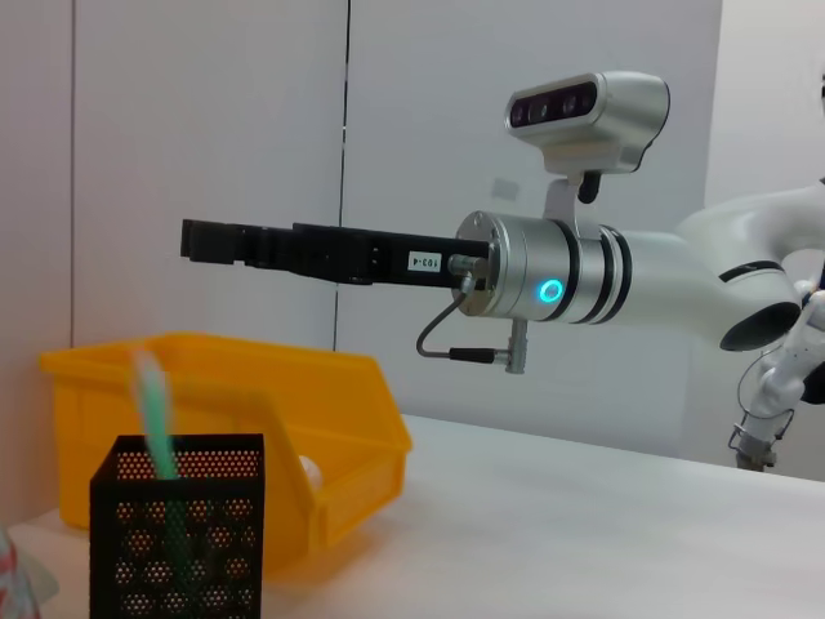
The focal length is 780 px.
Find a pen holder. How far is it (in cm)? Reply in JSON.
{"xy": [175, 544], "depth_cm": 34.0}
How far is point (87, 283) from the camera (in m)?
0.599
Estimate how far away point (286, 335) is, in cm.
88.2
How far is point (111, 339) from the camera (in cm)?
62.7
